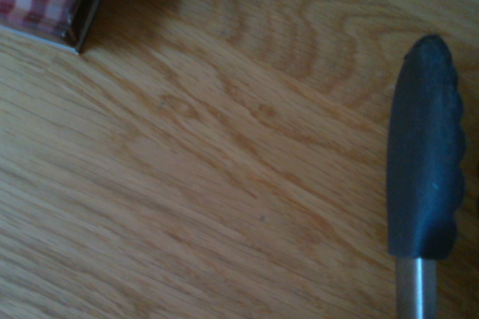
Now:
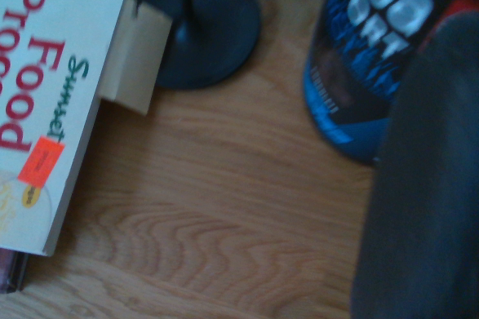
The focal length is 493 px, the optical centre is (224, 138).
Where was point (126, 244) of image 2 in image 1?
[263, 22]
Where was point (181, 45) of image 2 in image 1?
out of view
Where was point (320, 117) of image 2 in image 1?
out of view
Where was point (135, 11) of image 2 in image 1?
out of view
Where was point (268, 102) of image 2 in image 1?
out of view
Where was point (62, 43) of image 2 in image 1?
out of view
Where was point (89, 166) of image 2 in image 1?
out of view
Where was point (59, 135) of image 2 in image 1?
out of view
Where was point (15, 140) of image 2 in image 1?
out of view
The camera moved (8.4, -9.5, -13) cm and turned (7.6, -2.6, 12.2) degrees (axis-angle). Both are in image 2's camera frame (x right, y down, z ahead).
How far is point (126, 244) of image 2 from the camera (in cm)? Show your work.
Match in image 1: (263, 22)
Lens distortion: small
Without the rotation = (263, 22) rotated by (-7.6, 2.6, -12.2) degrees = (266, 81)
Parallax in y = 81 - 244 = -163 px
Pixels from centre = 81 - 138 = -57 px
Depth = (focal length · move down - pixels from centre · move ahead) / parallax = (493 · (-9.5) - (-57) · (-13)) / (-163) = (-4683.5 - 741) / (-163) = -5424.5 / (-163) = 33.3 cm
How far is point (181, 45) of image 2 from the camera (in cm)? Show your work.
Match in image 1: out of view, so can't triangulate
Estimated depth ≈ 37.2 cm
